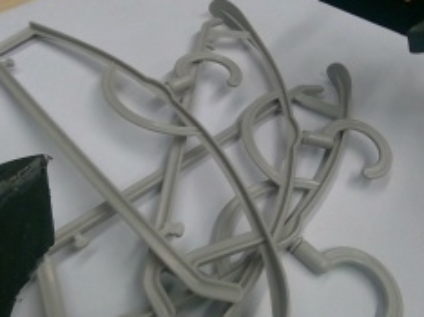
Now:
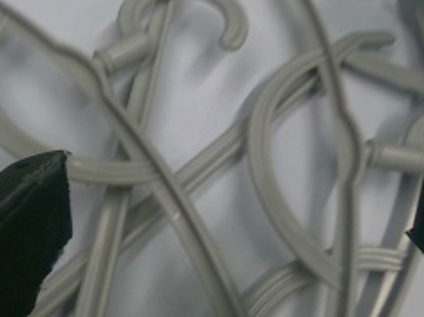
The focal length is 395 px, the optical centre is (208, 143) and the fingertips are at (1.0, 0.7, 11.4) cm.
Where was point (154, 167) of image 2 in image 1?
[200, 129]
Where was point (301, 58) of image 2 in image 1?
[270, 94]
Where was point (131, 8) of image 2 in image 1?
[180, 64]
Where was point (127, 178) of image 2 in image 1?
[186, 132]
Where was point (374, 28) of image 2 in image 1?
[312, 83]
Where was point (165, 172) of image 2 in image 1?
[206, 132]
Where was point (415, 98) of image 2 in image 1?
[333, 119]
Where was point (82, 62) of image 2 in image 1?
[160, 86]
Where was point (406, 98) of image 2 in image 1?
[329, 119]
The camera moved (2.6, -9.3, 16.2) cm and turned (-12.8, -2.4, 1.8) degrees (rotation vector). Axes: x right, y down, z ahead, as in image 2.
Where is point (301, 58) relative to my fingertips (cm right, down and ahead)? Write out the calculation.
In image 1: (270, 94)
Lens distortion: small
With the camera's turn undone = (270, 94) rotated by (12.8, 2.4, -1.8) degrees = (288, -3)
Disparity in y = -3 − 58 = -61 px
Pixels from centre = -3 − 143 = -146 px
Depth = (focal length × move down − pixels from centre × move ahead) ÷ disparity = (395 × (-9.3) − (-146) × 16.2) ÷ (-61) = (-3673.5 − (-2365.2)) ÷ (-61) = -1308.3 ÷ (-61) = 21.4 cm
Right of the camera = (x − centre x) × depth ÷ focal length = (301 − 208) × 21.4 ÷ 395 = 5.0 cm
Down from the camera = (y − centre y) × depth ÷ focal length = (58 − 143) × 21.4 ÷ 395 = -4.6 cm
Offset = (right, down, depth) − fingertips = (5.0, -4.6, 21.4) − (1.0, 0.7, 11.4) = (4.0, -5.3, 10.0) cm
Between the fingers? no
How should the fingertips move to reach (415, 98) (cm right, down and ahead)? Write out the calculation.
In image 1: (333, 119)
Lens distortion: small
With the camera's turn undone = (333, 119) rotated by (12.8, 2.4, -1.8) degrees = (355, 22)
Disparity in y = 22 − 98 = -76 px
Pixels from centre = 22 − 143 = -121 px
Depth = (focal length × move down − pixels from centre × move ahead) ÷ disparity = (395 × (-9.3) − (-121) × 16.2) ÷ (-76) = (-3673.5 − (-1960.2)) ÷ (-76) = -1713.3 ÷ (-76) = 22.5 cm
Right of the camera = (x − centre x) × depth ÷ focal length = (415 − 208) × 22.5 ÷ 395 = 11.8 cm
Down from the camera = (y − centre y) × depth ÷ focal length = (98 − 143) × 22.5 ÷ 395 = -2.6 cm
Offset = (right, down, depth) − fingertips = (11.8, -2.6, 22.5) − (1.0, 0.7, 11.4) = (10.8, -3.3, 11.1) cm
Between the fingers? no
